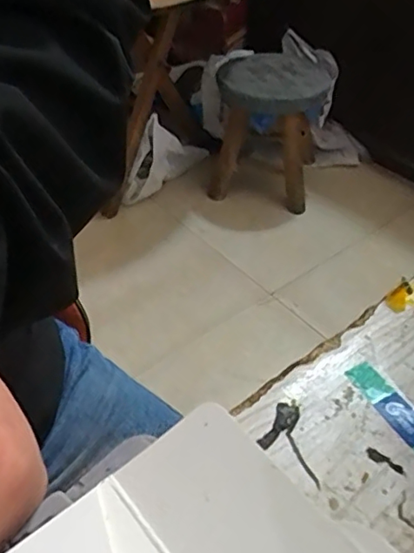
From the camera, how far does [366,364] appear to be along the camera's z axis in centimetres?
16.9

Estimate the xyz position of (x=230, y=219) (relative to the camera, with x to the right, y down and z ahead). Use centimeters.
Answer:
(6.3, -15.7, 154.7)

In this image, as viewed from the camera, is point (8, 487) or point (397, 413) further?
point (397, 413)

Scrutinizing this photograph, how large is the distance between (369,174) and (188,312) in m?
0.843

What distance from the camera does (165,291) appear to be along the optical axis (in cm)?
129.5

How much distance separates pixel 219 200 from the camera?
4.974ft

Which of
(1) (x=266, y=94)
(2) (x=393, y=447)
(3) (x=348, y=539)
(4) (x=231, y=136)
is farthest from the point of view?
(4) (x=231, y=136)

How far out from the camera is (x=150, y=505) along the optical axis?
0.117 m

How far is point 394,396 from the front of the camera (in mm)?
162

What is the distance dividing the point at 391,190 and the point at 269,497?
5.811 feet

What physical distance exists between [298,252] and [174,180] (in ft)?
1.291

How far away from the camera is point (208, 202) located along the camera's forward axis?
1.555m

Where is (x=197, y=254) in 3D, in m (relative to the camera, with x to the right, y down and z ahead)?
(-0.023, -0.054, 1.380)

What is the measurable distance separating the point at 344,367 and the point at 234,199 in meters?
1.422

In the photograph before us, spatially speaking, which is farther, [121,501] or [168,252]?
[168,252]

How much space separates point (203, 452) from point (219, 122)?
1.487 metres

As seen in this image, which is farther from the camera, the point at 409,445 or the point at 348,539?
the point at 409,445

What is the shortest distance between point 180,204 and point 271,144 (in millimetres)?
369

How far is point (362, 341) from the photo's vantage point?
175mm

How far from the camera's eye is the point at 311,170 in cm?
175.6

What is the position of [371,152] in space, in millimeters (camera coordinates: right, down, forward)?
(512, -385, 1759)

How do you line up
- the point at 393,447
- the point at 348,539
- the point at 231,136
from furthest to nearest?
the point at 231,136 > the point at 393,447 > the point at 348,539

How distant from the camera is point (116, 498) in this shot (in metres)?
0.119
